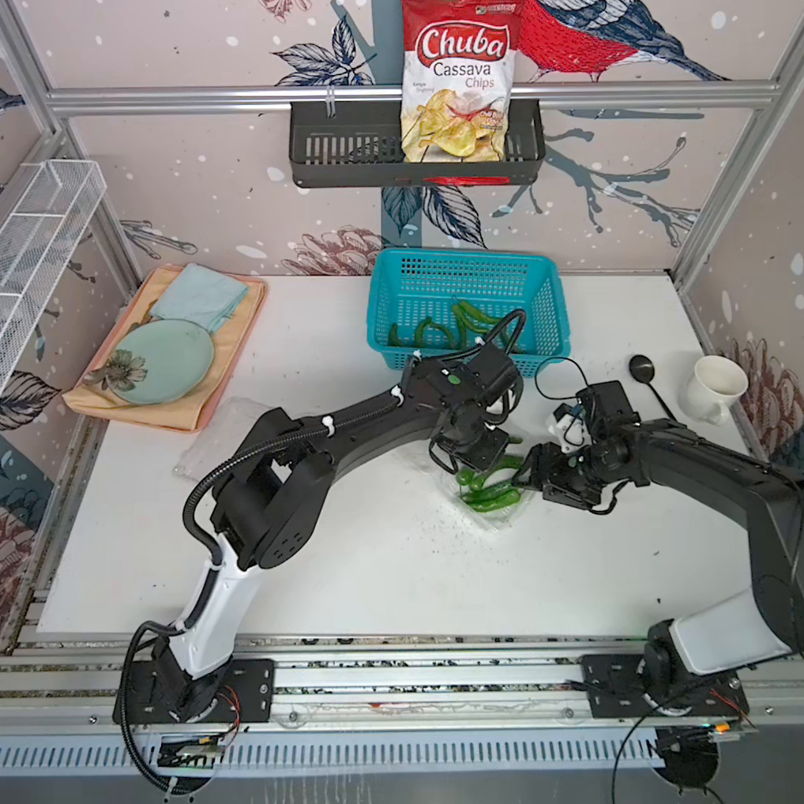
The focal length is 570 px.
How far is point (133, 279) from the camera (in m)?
1.233
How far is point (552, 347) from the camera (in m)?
1.025
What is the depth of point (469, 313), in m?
1.155
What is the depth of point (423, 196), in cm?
113.1
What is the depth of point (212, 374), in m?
1.068
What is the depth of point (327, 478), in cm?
50.5
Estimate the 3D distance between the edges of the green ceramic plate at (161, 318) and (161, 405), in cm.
19.2
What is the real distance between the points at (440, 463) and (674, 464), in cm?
28.1
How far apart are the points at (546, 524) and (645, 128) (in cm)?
70.4
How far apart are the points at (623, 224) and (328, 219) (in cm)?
60.4
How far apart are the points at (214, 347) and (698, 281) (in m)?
1.019
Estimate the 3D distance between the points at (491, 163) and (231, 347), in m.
0.584
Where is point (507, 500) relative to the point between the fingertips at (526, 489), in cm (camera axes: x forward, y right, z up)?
-1.8, -3.4, -1.2
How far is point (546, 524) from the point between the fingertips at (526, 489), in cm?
6.0
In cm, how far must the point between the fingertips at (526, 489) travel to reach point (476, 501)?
8.2
